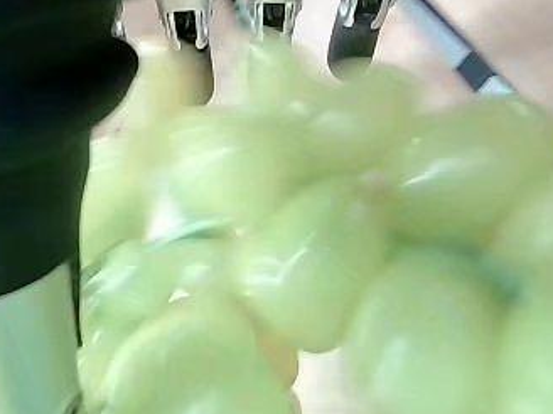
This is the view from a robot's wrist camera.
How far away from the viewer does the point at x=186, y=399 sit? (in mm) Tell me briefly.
The z-distance from the camera to the point at x=186, y=399 is 95 mm.
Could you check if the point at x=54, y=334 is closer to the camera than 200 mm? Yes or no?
Yes.
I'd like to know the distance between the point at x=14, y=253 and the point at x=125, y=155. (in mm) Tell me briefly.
From the point at x=14, y=253 to the point at x=125, y=155 it is 61 mm.
